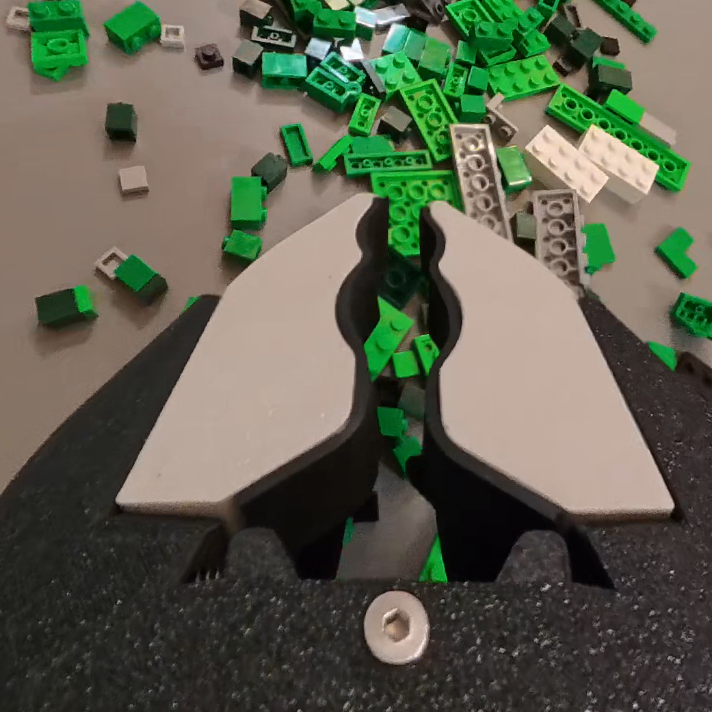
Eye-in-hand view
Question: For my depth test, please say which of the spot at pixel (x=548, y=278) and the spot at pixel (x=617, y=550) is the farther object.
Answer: The spot at pixel (x=548, y=278)

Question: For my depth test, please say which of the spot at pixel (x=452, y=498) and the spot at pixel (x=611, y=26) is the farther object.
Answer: The spot at pixel (x=611, y=26)

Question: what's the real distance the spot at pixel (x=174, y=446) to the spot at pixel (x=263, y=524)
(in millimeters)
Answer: 15 mm

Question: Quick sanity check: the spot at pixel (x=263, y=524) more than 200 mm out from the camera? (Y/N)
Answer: N

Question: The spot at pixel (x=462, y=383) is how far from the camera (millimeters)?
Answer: 80 mm

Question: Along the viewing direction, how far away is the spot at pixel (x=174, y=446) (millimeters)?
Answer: 75 mm

